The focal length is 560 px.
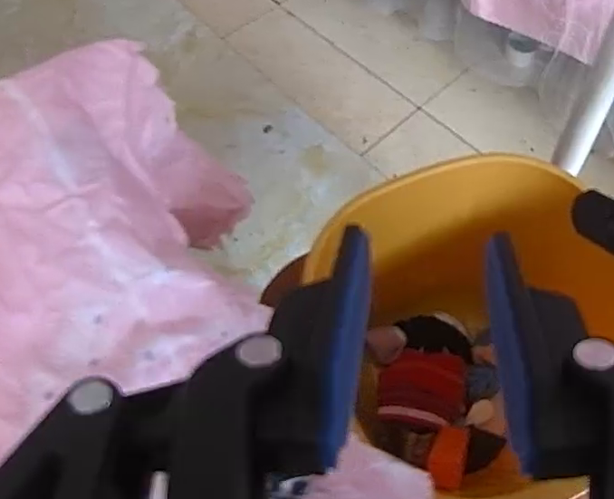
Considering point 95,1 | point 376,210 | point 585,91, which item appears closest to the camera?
point 376,210

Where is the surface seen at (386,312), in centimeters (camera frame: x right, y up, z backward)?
(7.0, -5.9, -50.8)

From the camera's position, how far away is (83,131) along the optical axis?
0.253 meters

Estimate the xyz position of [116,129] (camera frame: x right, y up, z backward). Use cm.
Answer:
(-10.4, 5.9, -28.3)

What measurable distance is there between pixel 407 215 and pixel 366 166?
2.504 feet

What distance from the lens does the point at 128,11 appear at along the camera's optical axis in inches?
54.78

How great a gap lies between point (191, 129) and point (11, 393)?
3.504 feet

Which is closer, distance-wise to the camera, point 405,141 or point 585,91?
point 585,91

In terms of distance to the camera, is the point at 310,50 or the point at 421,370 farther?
the point at 310,50

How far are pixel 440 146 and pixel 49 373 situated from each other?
1.053 meters

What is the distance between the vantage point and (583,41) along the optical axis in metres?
0.908

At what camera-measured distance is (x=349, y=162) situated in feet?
3.730

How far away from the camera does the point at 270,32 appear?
1317mm

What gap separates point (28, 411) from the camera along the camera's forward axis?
18.6cm

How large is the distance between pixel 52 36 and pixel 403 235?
1368mm

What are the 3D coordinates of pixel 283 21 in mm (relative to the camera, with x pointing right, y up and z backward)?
(-72, 570, -1333)

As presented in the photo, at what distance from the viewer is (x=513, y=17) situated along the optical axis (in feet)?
3.264

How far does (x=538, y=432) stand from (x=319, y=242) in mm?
276

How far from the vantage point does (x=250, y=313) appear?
0.223 metres

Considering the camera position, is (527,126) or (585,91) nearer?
(585,91)

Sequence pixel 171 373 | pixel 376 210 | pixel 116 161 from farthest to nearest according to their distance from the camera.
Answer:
pixel 376 210 > pixel 116 161 > pixel 171 373

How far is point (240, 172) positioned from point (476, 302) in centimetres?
73.5

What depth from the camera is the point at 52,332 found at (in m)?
0.202
